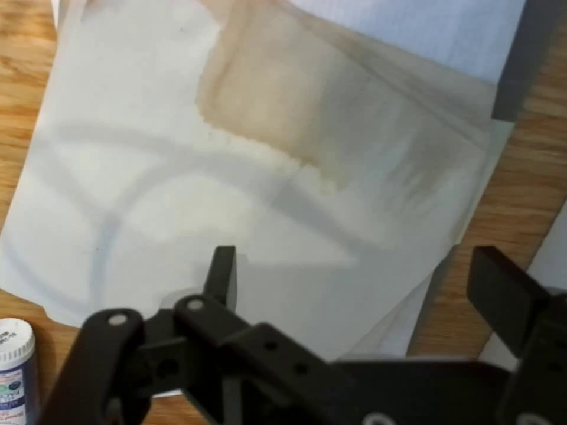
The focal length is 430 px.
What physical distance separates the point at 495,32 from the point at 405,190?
0.066 meters

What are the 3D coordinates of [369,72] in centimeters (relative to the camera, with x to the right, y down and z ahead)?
(3.1, -5.1, 15.9)

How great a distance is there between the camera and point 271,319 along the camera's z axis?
21.4cm

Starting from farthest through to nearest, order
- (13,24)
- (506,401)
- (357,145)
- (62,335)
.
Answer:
(62,335) → (357,145) → (13,24) → (506,401)

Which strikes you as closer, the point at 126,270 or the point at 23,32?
the point at 23,32

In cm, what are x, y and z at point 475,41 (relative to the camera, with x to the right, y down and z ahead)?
(6.9, -6.1, 15.8)

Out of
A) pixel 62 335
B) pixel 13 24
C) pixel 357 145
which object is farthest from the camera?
pixel 62 335

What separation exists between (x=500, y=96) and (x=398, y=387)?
0.129m

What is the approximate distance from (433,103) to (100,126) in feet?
0.413

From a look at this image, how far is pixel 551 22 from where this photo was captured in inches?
6.19

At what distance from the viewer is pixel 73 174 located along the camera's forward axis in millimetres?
168

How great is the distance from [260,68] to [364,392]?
117 millimetres

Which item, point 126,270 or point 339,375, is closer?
point 339,375

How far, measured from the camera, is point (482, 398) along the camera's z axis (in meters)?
0.086

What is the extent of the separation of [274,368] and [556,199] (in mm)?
170

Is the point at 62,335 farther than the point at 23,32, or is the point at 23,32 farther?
the point at 62,335

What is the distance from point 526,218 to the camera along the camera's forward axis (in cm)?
20.0

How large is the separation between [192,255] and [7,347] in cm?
9.6

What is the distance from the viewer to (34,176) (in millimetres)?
167

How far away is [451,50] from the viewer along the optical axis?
15.8 cm

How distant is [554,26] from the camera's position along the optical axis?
0.519 ft

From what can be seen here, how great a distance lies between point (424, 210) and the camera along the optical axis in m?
0.191

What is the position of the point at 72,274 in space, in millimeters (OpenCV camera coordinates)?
(-94, 28, 191)
